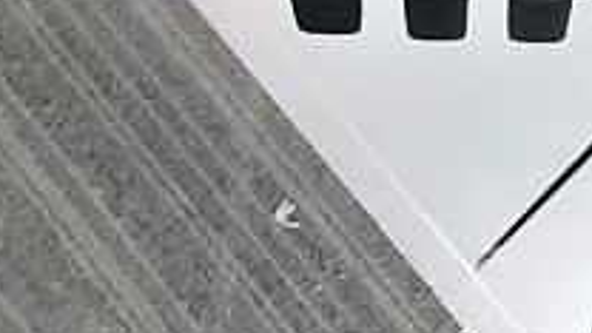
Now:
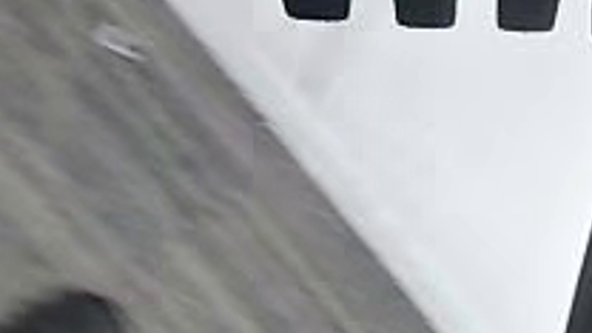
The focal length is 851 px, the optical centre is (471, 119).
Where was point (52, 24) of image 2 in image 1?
[222, 201]
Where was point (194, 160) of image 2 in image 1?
out of view
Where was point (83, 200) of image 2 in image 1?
out of view
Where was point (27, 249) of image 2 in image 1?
out of view
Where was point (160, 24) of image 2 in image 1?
[322, 196]
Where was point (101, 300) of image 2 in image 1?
out of view
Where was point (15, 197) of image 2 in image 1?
out of view
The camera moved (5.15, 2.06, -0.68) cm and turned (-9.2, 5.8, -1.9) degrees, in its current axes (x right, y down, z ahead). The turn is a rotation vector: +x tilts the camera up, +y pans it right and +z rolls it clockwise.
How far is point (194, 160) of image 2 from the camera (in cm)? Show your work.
Same point in image 1: out of view, so can't triangulate
Estimated depth ≈ 59.8 cm
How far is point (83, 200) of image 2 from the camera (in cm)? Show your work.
Same point in image 1: out of view, so can't triangulate
Estimated depth ≈ 57.0 cm
